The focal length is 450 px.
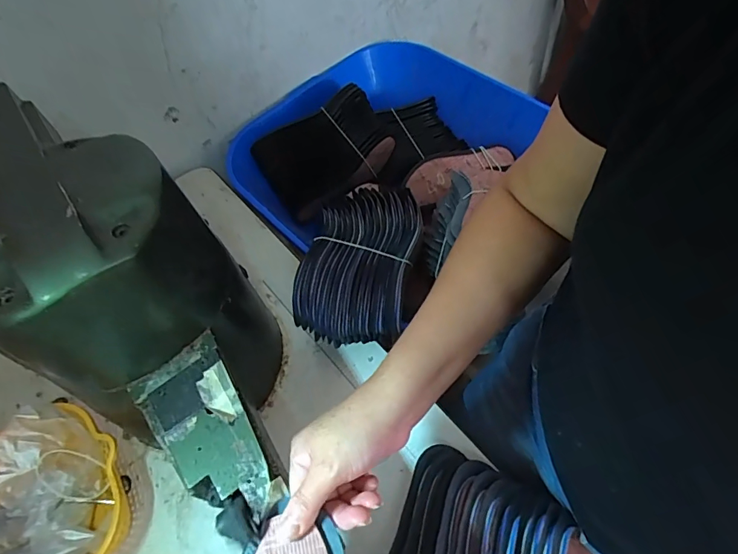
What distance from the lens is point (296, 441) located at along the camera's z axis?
344 millimetres

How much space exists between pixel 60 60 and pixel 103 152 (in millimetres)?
430

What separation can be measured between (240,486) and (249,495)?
1.1 cm

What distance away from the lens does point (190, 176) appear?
799mm

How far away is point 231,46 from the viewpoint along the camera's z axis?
71.0 centimetres

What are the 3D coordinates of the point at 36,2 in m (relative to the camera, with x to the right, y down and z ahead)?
(-0.430, -0.355, 0.579)

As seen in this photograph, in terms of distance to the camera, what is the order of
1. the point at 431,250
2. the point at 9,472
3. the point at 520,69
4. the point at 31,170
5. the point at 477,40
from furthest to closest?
the point at 520,69 > the point at 477,40 > the point at 431,250 > the point at 9,472 > the point at 31,170

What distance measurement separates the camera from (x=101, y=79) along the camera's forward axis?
0.707 metres

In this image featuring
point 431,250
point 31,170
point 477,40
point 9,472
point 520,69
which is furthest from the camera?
point 520,69

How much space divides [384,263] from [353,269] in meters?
0.043

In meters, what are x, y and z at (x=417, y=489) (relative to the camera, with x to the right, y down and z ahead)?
(0.050, 0.221, 0.465)

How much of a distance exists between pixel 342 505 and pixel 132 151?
334mm

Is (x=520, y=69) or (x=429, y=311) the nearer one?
(x=429, y=311)

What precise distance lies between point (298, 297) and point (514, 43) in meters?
1.134

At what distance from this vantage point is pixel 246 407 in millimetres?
396

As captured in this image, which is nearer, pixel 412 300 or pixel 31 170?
pixel 31 170

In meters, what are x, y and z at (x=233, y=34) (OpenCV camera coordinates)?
(-0.209, -0.372, 0.685)

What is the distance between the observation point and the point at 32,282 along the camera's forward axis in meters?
0.309

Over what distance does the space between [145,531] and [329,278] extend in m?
0.364

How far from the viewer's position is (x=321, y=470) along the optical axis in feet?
1.031

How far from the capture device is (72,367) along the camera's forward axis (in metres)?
0.385

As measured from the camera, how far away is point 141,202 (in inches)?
13.76

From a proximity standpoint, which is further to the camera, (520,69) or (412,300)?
(520,69)
